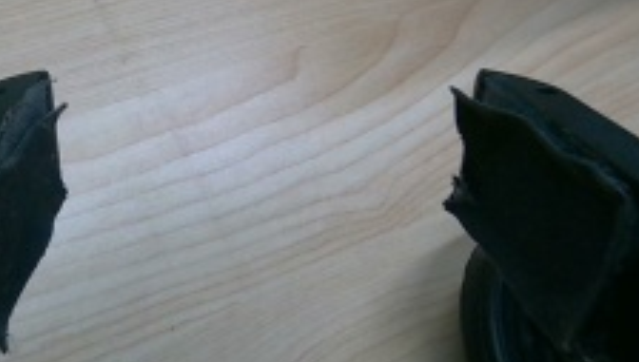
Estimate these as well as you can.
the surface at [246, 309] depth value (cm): 20.3
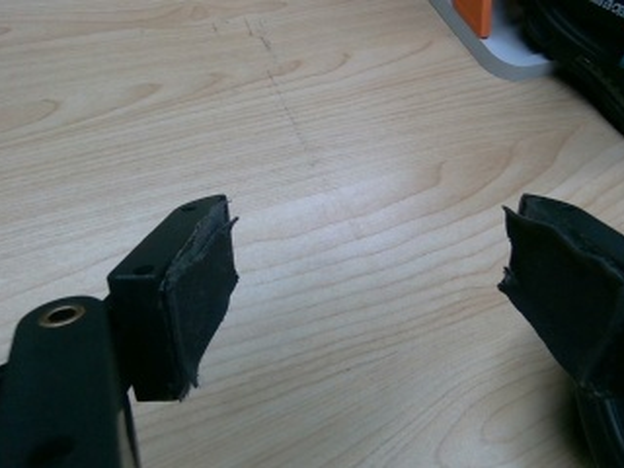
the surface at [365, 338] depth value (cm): 18.1
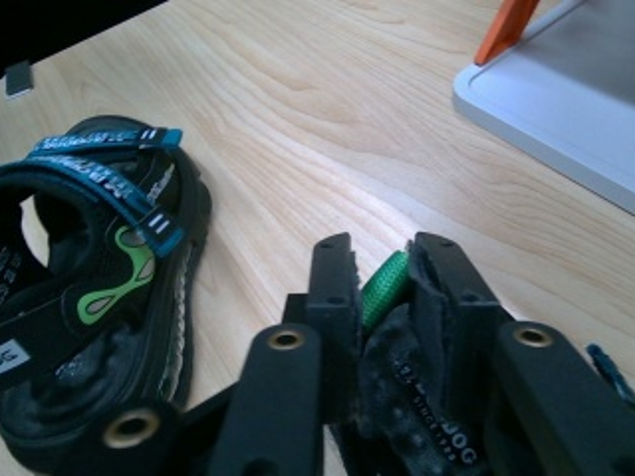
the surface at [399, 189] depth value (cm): 23.8
